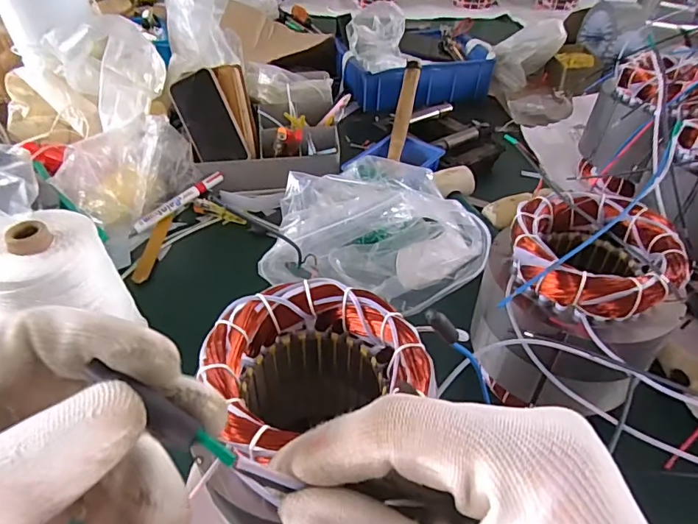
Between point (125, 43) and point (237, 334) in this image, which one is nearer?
point (237, 334)

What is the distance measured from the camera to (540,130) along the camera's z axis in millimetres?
906

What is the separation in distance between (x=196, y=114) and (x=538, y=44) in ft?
2.310

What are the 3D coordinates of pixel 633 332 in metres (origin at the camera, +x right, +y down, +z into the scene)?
(0.222, 0.055, 0.373)

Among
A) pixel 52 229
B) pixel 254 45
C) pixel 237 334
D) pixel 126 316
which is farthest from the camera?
pixel 254 45

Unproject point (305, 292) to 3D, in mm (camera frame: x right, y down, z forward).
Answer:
(-30, 21, 322)

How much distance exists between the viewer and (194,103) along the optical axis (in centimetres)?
87.2

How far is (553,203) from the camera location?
16.77 inches

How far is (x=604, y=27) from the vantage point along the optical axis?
114.3 centimetres

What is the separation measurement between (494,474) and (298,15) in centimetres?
147.1

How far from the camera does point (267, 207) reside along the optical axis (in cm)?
70.7

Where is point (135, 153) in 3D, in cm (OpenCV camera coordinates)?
(-29.7, -15.1, 66.7)

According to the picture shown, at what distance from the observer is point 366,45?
0.979 metres

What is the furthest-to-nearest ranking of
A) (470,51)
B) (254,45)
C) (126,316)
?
(254,45), (470,51), (126,316)

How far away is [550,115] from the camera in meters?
0.960

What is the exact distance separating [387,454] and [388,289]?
1.481 feet

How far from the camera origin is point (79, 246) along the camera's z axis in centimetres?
40.8

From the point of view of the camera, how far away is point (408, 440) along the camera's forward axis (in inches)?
5.11

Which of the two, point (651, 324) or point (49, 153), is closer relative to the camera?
point (651, 324)

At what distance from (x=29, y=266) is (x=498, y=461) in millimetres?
407

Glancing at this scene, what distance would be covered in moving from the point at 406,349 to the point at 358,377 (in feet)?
0.288

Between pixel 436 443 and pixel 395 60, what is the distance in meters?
0.945

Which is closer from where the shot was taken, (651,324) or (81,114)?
(651,324)
